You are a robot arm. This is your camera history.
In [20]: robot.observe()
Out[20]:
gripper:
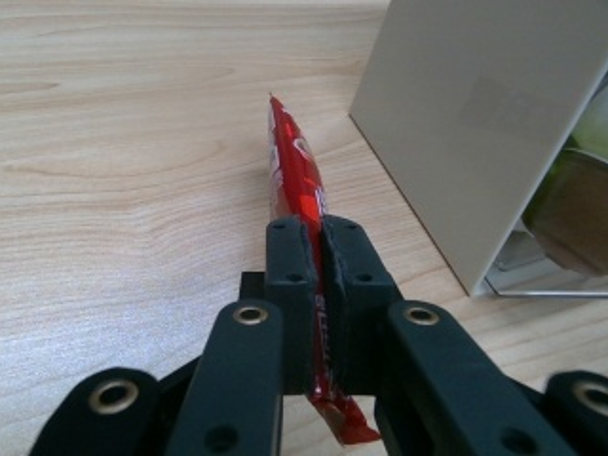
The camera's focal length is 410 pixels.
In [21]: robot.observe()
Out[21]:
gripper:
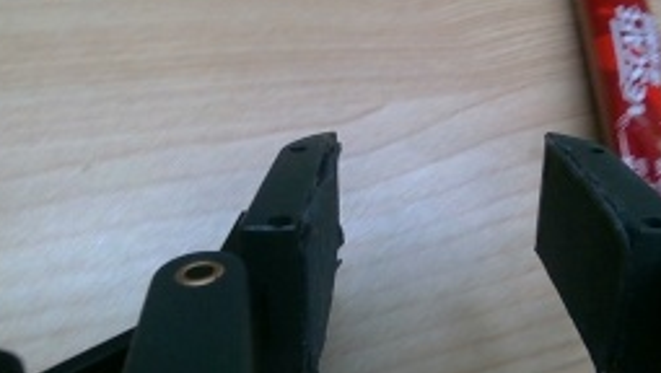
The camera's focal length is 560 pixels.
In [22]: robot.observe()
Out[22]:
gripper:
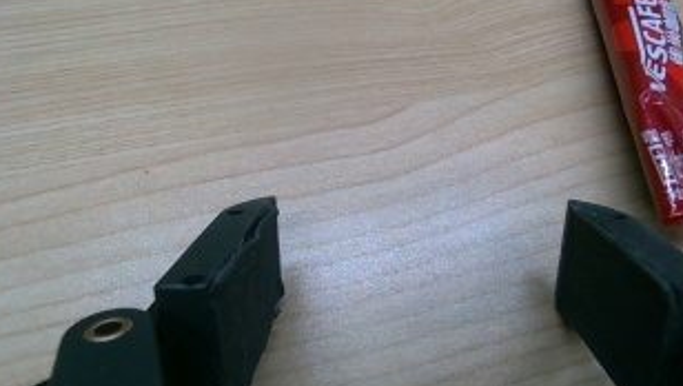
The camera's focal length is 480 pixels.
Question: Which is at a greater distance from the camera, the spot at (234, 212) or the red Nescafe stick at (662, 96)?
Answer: red Nescafe stick at (662, 96)

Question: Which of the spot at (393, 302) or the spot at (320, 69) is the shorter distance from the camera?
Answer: spot at (393, 302)

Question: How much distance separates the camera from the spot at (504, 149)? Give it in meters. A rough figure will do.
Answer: 0.13

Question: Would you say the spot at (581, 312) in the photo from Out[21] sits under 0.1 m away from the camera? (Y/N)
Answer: Y.

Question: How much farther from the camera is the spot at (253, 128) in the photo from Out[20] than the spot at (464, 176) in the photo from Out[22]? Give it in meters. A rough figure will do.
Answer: 0.10

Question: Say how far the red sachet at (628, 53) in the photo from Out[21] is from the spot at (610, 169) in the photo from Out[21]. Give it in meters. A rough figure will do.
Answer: 0.07

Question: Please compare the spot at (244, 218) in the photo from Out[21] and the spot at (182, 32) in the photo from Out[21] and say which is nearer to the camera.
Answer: spot at (244, 218) in the photo from Out[21]

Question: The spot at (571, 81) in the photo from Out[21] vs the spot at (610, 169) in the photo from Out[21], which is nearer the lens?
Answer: spot at (610, 169) in the photo from Out[21]

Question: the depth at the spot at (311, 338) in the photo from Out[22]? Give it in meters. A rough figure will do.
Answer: 0.10

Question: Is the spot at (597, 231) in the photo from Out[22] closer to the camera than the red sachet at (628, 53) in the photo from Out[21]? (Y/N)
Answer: Y.

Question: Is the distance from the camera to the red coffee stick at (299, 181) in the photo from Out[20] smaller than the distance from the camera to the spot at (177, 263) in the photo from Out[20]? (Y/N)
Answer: Y.

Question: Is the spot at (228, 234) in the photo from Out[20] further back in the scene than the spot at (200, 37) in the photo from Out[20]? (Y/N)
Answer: N.

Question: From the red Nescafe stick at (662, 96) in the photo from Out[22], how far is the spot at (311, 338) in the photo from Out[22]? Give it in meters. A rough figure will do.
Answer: 0.10

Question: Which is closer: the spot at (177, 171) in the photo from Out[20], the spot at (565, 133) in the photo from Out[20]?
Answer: spot at (565, 133) in the photo from Out[20]

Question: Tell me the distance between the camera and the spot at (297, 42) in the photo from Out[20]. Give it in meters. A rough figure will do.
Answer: 0.28

